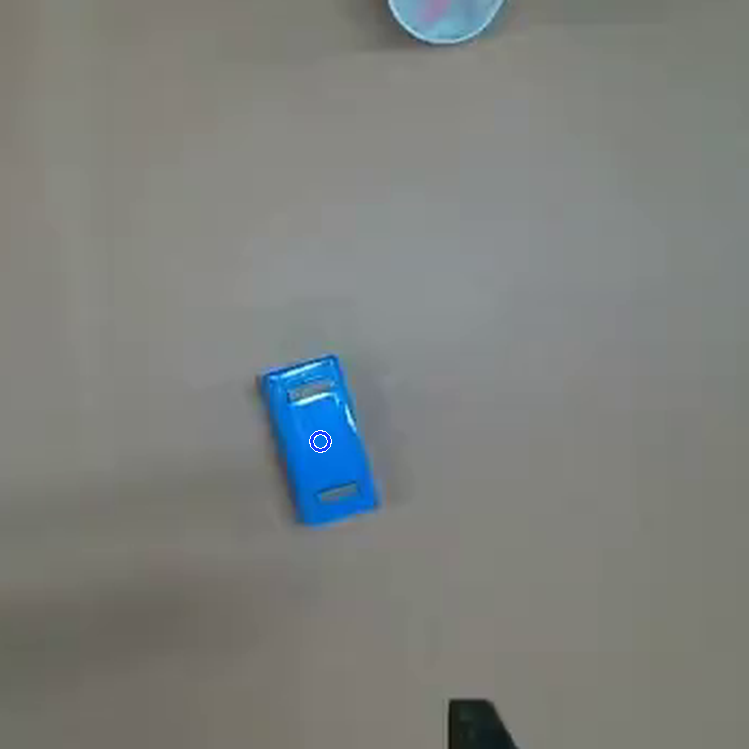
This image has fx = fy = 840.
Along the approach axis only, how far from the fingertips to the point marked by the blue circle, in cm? Roughly 40.6 centimetres.
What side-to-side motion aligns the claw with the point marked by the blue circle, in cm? Right: 5.0 centimetres.
